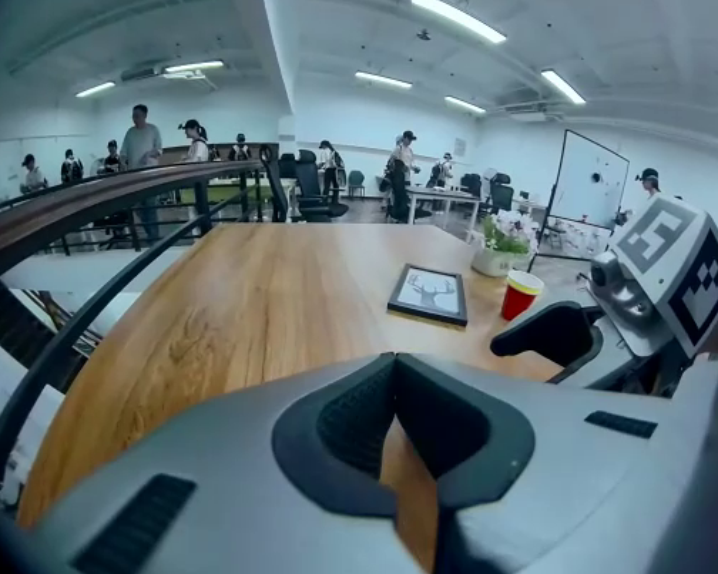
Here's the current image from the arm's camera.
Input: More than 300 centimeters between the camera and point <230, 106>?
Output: yes
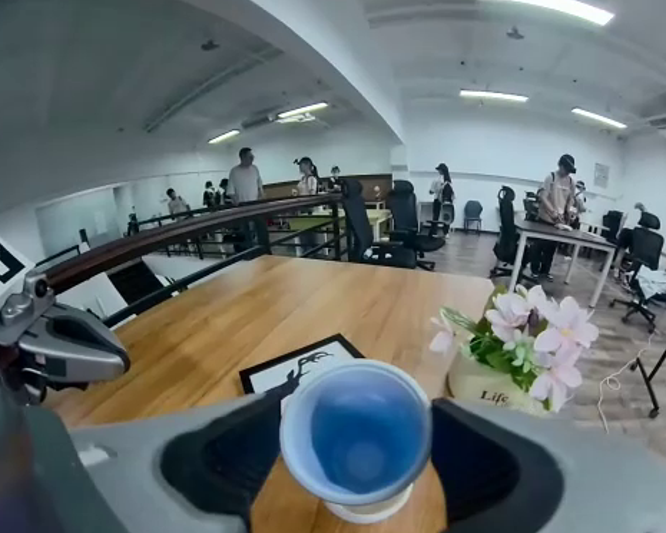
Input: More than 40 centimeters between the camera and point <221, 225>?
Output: yes
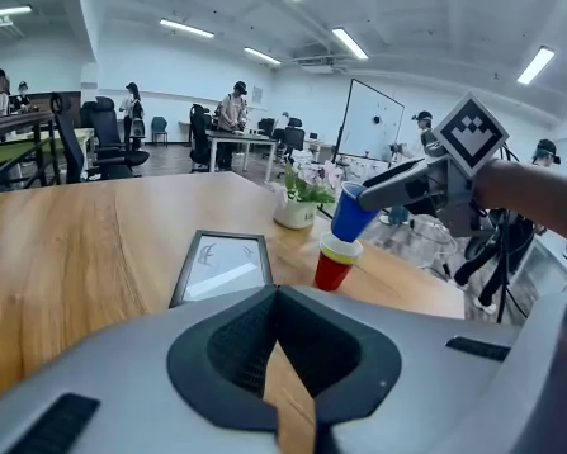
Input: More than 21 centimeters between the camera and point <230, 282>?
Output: yes
